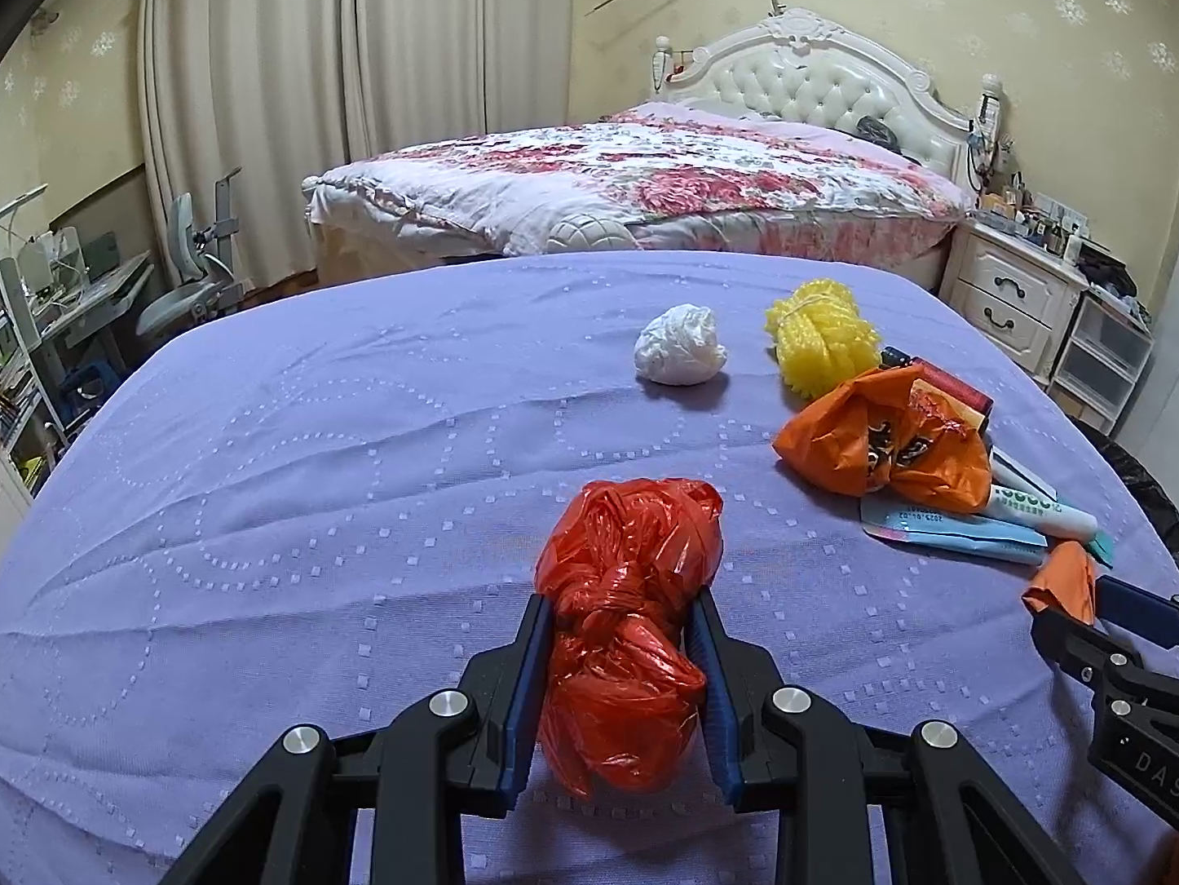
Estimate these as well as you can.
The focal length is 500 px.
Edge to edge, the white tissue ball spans forty-two millimetres.
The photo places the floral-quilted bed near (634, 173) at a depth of six hundred thirty-two millimetres.
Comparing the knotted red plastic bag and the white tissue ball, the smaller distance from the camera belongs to the knotted red plastic bag.
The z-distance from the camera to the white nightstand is one thousand two hundred fifty-three millimetres.
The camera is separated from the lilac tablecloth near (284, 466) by one hundred ninety-nine millimetres.
